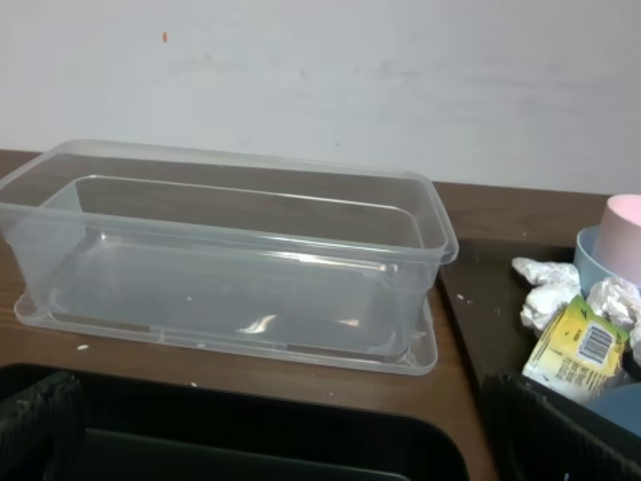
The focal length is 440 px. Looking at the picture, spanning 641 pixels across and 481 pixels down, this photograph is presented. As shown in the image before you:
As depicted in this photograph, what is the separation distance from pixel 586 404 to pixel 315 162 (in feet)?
1.446

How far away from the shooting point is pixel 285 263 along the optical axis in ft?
0.930

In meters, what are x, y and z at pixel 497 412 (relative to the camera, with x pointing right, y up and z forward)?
(0.037, -0.036, 0.095)

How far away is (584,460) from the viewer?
7.0cm

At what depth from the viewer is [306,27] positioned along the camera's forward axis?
1.740 feet

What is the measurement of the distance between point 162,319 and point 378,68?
1.350 feet

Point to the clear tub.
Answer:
(225, 254)

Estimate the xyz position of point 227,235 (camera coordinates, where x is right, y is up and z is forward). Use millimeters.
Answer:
(-59, 3, 270)

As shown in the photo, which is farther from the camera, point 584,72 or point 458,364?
point 584,72

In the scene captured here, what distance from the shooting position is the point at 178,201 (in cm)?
38.5

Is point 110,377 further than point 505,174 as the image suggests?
No

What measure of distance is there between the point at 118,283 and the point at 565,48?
0.568m

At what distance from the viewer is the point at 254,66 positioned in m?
0.552

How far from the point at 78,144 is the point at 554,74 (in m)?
0.553

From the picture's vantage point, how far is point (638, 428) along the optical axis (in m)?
0.268

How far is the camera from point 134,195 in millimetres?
385

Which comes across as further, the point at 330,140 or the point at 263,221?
the point at 330,140

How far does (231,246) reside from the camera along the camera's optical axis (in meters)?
0.276
